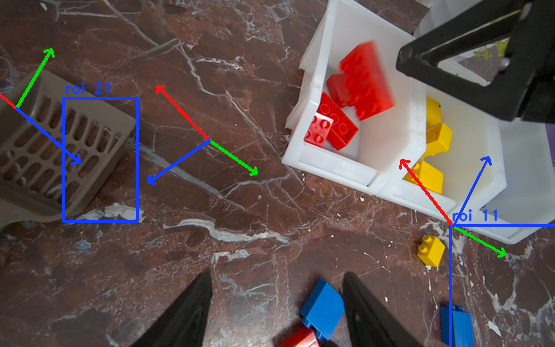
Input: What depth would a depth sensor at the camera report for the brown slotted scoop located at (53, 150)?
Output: Relative to the camera, the brown slotted scoop located at (53, 150) sits at a depth of 17.3 cm.
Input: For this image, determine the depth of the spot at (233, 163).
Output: In this image, the depth of the spot at (233, 163) is roughly 21.9 cm.
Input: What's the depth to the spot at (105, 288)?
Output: The spot at (105, 288) is at a depth of 16.4 cm.
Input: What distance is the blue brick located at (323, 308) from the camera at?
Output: The distance between the lens and the blue brick located at (323, 308) is 19.7 cm.
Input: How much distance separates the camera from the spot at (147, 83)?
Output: Along the camera's viewing axis, the spot at (147, 83) is 21.1 cm out.
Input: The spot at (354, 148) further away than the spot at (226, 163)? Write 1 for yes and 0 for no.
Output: 1
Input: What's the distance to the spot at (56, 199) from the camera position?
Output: The camera sees the spot at (56, 199) at a depth of 16.6 cm.
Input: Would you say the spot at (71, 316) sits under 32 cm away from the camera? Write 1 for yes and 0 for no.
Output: 1
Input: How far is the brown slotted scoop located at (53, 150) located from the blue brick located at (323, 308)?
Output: The 3D distance between the brown slotted scoop located at (53, 150) and the blue brick located at (323, 308) comes to 28.7 cm.
